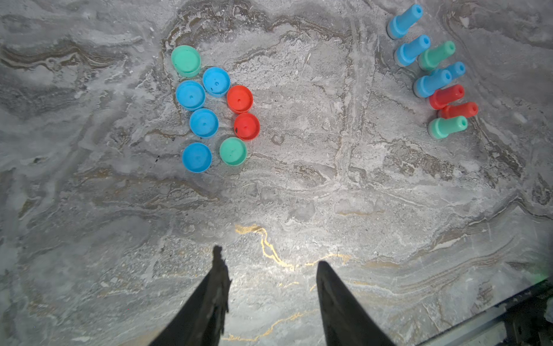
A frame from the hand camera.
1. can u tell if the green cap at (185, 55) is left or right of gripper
left
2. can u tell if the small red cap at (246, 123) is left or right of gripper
left
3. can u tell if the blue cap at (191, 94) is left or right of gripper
left
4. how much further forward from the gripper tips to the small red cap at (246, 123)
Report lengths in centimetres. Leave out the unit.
12.9
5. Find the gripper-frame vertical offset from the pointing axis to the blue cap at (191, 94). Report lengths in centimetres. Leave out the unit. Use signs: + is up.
5.9
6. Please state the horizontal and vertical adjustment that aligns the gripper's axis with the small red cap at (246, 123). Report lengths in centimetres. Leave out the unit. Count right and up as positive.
-2.6, 3.3
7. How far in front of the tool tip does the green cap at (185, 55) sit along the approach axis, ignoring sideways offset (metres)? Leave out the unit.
0.149
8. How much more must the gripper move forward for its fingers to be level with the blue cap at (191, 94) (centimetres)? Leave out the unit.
13.1
